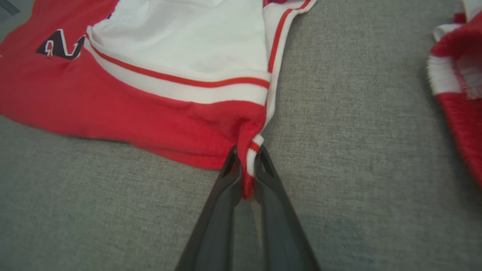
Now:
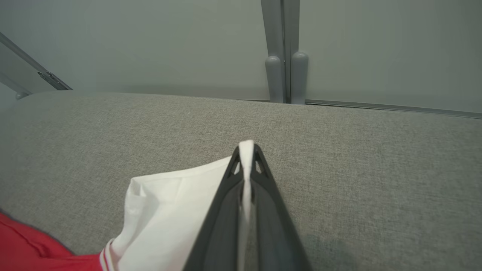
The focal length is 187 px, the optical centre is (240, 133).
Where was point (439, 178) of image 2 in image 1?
out of view
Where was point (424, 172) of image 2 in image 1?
out of view
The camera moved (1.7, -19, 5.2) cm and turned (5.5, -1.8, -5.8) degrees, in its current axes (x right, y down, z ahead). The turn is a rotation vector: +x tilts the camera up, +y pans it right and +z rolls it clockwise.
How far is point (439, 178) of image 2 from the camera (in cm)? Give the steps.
In image 1: out of view, so can't triangulate
Depth ≈ 13.1 cm
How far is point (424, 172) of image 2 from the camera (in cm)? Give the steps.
In image 1: out of view, so can't triangulate
Depth ≈ 13.5 cm
